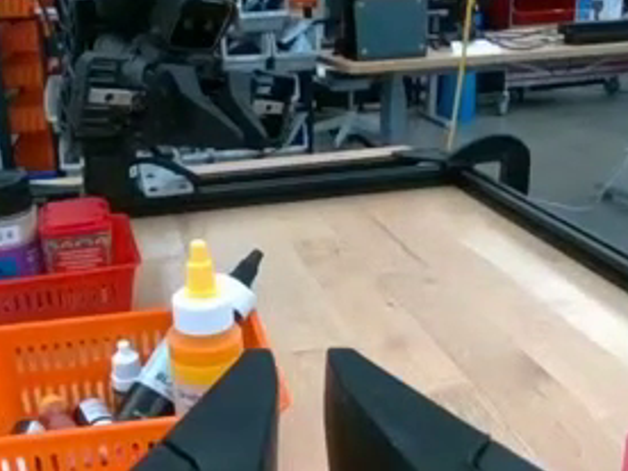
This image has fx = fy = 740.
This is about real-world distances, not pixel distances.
distance the point at [133, 192] to the point at [567, 205]: 2.76 m.
distance camera to the point at [535, 164]: 3.75 m.
range to the point at [117, 412]: 0.36 m.
depth excess of the point at [606, 133] over the point at [60, 328]: 3.87 m.
camera depth of the point at [551, 119]: 4.60 m.
the point at [567, 205] distance to camera: 3.22 m.
